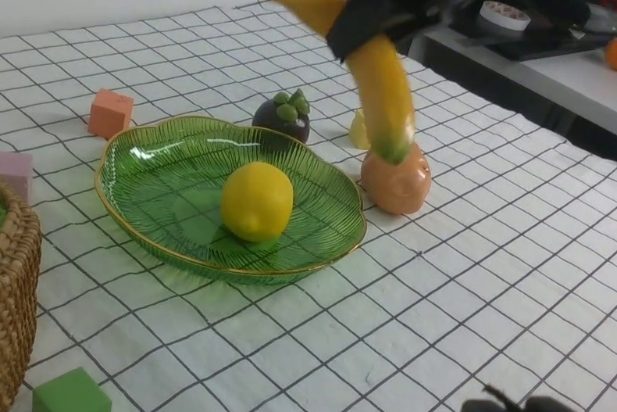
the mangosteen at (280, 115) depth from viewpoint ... 765 mm.
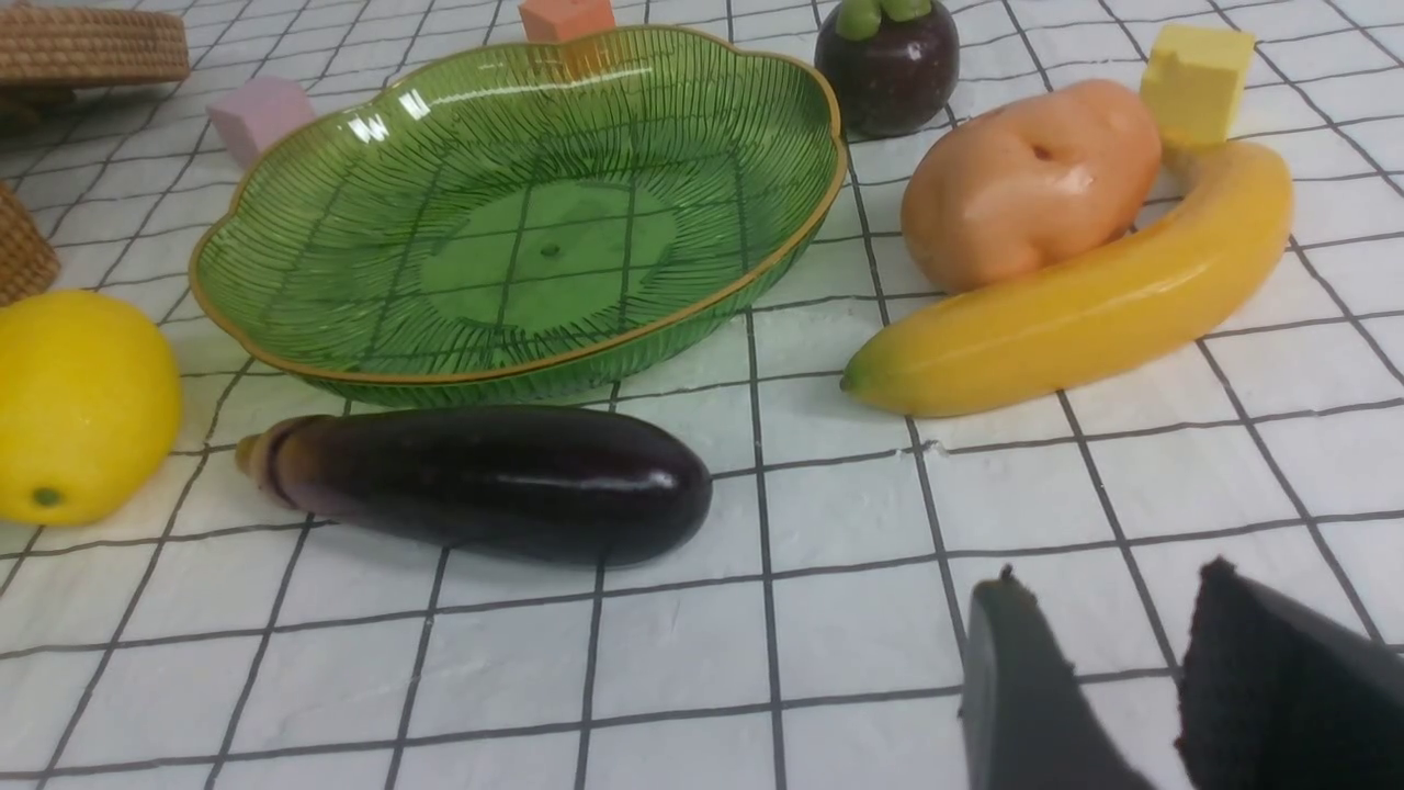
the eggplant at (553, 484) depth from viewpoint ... 266 mm.
